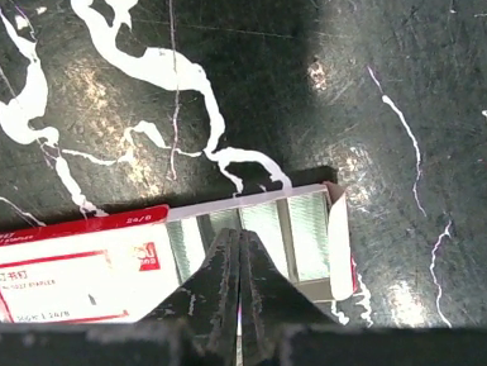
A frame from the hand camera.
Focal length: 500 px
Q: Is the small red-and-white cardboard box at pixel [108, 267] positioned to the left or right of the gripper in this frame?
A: That's left.
